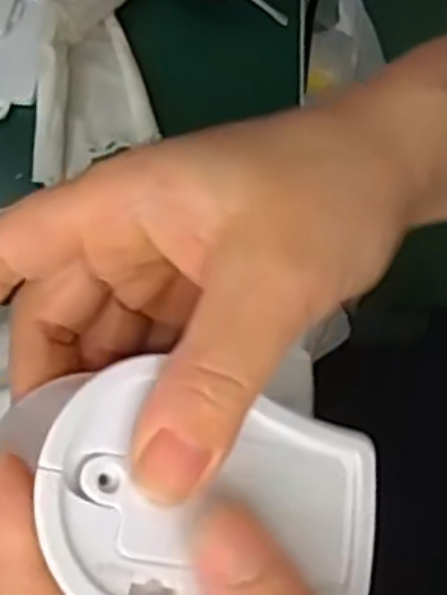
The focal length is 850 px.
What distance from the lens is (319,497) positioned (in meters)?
0.224

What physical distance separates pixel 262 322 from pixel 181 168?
4.6 centimetres

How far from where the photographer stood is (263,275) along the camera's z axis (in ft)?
0.668

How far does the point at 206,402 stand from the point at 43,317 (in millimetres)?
69

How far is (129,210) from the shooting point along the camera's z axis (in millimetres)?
215

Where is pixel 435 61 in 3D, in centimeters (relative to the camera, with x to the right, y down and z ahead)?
(6.4, -7.2, 25.4)

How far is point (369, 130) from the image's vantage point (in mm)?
229

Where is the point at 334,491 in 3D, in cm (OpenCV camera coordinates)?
(2.9, 5.0, 22.5)

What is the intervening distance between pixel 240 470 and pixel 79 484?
1.65 inches

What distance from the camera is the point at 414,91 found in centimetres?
23.6

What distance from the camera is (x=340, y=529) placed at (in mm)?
224

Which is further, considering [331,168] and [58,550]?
[331,168]

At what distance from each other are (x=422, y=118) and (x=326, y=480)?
10.2cm

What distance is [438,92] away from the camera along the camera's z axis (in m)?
0.237

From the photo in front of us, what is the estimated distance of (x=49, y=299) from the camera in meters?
0.243

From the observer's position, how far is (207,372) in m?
0.197

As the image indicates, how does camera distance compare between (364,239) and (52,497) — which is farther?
(364,239)

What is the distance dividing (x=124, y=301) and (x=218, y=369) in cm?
6.5

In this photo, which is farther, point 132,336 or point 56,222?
point 132,336

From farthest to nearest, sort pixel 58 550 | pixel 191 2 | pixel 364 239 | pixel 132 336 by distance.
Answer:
pixel 191 2, pixel 132 336, pixel 364 239, pixel 58 550

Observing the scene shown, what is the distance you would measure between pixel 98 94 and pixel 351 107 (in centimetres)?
18.6

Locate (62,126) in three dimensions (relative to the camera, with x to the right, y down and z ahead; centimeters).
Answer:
(-7.1, -7.6, 37.2)

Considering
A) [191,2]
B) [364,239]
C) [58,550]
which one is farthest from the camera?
[191,2]
